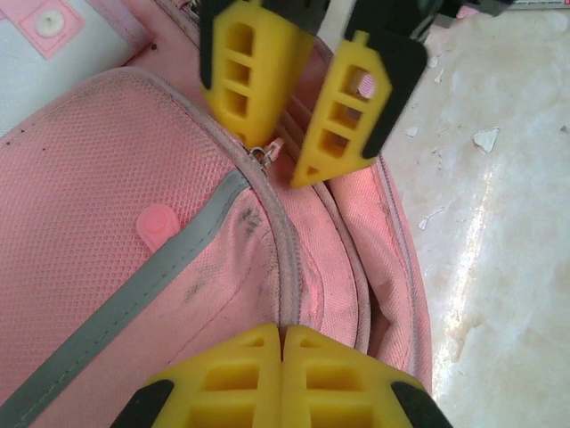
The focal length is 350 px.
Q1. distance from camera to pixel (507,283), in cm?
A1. That's 18.8 centimeters.

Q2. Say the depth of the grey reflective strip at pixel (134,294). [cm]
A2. Its depth is about 10.3 centimeters.

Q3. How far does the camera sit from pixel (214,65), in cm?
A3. 12.4 centimeters from the camera.

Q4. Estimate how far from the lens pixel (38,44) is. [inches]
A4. Approximately 6.5 inches.

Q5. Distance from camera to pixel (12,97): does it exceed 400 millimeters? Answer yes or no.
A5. No

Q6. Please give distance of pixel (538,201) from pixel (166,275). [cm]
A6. roughly 20.3 centimeters

